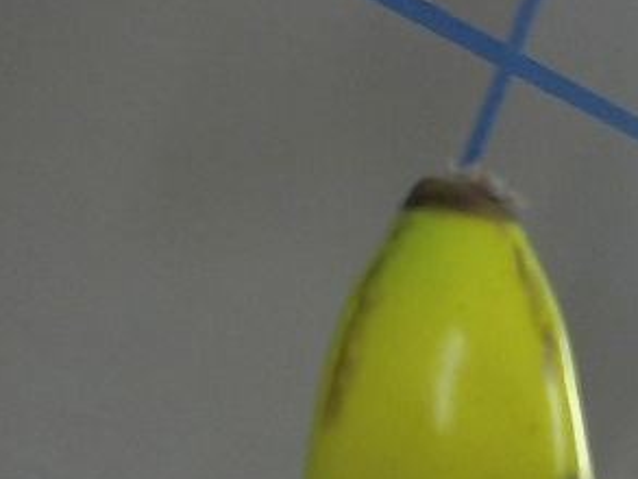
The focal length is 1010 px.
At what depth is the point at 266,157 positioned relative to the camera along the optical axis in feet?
1.266

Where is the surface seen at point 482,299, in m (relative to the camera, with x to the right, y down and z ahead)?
(0.019, 0.007, 0.117)

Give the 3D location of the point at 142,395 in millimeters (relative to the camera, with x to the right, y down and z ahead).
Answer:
(-67, 59, 389)

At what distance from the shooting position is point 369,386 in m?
0.115

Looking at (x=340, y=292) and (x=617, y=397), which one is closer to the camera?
(x=340, y=292)

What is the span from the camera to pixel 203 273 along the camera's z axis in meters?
0.387

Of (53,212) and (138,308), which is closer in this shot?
(53,212)

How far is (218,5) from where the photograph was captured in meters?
0.354

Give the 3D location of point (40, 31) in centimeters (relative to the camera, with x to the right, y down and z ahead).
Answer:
(-9.0, -6.7, 32.4)

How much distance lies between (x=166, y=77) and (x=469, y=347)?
0.258 metres

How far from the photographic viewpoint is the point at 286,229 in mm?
402

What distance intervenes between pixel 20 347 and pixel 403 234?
0.857 feet

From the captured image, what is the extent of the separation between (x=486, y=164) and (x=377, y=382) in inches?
13.64

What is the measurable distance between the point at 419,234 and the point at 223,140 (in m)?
0.258

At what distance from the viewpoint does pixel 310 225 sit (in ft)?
1.336

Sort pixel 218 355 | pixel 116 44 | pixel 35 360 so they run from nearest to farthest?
pixel 116 44 < pixel 35 360 < pixel 218 355

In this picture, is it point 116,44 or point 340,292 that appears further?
point 340,292

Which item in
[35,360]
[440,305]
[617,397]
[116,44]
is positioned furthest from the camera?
[617,397]

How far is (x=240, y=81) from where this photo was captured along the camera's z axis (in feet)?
1.211

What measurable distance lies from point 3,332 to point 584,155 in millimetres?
280

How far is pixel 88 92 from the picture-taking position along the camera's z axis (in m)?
0.339

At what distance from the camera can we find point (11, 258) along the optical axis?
0.344m

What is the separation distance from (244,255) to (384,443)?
0.285 meters
